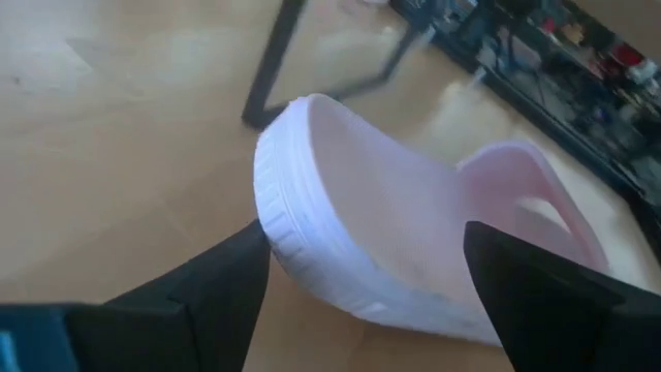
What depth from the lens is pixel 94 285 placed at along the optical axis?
10.0 cm

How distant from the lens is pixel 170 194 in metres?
0.13

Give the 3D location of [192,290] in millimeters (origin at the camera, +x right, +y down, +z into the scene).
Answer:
(-28, 22, 68)

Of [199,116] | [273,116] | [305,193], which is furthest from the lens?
[273,116]

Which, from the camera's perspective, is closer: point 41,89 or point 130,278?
point 130,278

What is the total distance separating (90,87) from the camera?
0.15 meters

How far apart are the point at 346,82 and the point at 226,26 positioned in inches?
4.03

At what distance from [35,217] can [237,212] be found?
6.6cm

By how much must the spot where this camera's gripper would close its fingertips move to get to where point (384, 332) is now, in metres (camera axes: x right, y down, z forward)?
(0.013, 0.045, 0.034)

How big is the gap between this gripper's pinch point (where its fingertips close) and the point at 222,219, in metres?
0.06

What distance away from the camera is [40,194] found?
0.11 metres

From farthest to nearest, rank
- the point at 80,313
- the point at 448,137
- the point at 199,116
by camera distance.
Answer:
the point at 448,137 → the point at 199,116 → the point at 80,313

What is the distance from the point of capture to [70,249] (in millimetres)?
103

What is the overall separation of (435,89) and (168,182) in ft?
1.13

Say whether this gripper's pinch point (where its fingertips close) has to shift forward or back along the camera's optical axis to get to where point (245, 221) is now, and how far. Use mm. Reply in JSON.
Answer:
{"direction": "forward", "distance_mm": 34}

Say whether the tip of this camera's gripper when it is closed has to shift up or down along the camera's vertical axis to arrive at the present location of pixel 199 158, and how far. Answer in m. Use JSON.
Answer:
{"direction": "up", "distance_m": 0.030}

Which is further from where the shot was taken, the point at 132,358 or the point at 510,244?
the point at 510,244

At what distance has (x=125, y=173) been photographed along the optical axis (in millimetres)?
128

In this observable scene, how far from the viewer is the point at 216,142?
0.536 feet

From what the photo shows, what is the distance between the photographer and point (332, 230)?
8.8 centimetres

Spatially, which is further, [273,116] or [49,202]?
[273,116]

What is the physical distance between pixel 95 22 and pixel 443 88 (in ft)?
1.19

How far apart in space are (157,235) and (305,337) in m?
0.07

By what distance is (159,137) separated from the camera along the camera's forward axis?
0.484 ft

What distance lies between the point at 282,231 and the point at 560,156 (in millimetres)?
551

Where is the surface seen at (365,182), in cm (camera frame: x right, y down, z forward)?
(1.2, 0.0, 12.1)

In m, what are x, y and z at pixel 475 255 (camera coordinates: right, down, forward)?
(0.044, 0.022, 0.102)
